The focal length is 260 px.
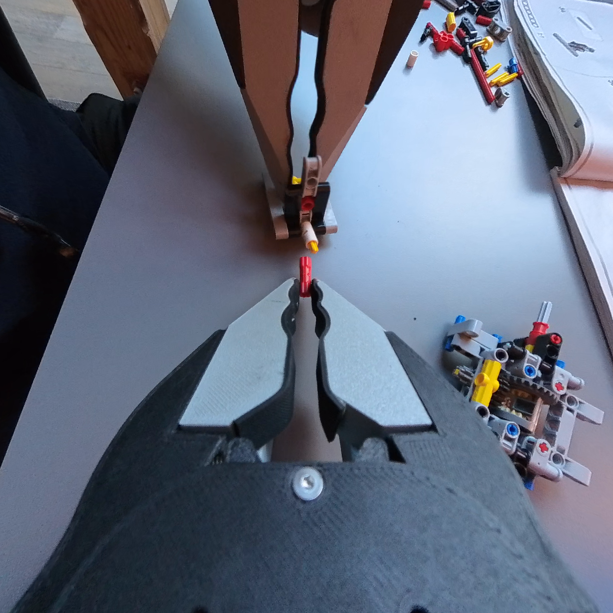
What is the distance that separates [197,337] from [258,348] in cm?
7.6

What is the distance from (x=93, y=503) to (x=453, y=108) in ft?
1.057

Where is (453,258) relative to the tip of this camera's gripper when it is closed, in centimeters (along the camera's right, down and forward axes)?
(10.4, -2.0, 2.8)

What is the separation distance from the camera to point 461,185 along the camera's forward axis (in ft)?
0.658

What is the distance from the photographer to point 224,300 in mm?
155

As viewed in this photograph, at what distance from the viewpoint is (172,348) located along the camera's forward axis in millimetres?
144

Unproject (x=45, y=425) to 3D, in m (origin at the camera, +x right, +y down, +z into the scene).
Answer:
(-0.129, 0.059, 0.127)

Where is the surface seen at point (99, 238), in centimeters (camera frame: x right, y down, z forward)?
(-12.7, -4.2, 15.7)

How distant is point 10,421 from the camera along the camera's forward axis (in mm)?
203

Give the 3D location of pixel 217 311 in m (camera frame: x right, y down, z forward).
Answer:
(-0.053, 0.003, 0.153)

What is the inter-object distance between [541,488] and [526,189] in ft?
0.689

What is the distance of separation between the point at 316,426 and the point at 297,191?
0.426ft

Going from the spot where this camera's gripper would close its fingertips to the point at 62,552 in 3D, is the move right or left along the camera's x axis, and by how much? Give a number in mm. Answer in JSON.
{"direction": "left", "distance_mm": 42}

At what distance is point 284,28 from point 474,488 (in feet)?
0.561

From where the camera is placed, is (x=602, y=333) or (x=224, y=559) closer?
(x=224, y=559)

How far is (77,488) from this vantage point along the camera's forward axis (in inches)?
4.77

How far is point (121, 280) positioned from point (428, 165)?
233 mm

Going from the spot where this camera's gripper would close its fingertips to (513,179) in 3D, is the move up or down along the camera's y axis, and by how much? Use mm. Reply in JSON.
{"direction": "up", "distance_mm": 89}

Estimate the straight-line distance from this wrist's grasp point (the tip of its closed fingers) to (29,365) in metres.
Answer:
0.237

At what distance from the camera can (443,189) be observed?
0.198 meters

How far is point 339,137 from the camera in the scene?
0.455 feet

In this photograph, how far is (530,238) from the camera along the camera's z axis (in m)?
0.192

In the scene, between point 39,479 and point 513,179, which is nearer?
point 39,479

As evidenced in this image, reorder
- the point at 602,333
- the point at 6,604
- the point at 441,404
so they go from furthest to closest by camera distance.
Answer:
the point at 602,333, the point at 6,604, the point at 441,404

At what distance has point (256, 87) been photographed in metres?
0.122

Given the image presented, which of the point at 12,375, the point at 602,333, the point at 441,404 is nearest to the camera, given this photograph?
the point at 441,404

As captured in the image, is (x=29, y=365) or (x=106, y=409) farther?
(x=29, y=365)
